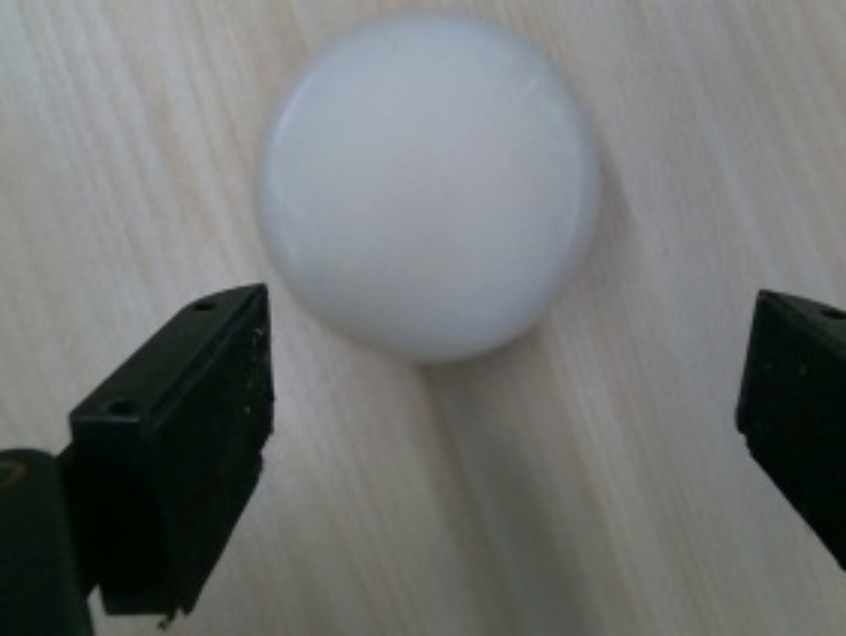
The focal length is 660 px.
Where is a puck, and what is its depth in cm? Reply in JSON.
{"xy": [432, 185], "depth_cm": 11.7}
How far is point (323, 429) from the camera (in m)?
0.154
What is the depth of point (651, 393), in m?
0.157
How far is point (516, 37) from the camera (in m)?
0.120
